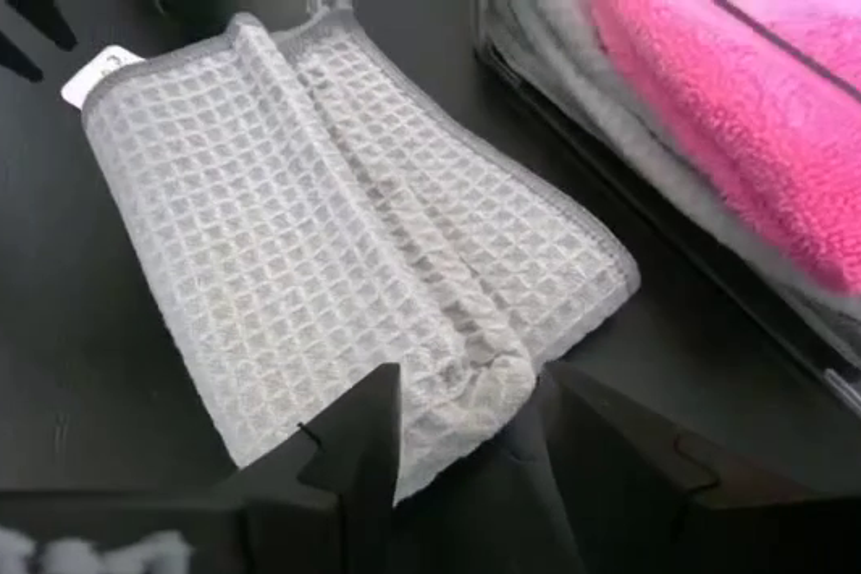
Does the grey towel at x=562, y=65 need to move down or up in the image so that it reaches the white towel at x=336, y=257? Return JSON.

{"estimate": "down"}

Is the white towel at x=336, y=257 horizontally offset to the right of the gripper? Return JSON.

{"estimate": false}

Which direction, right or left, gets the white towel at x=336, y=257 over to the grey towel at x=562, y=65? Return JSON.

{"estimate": "right"}

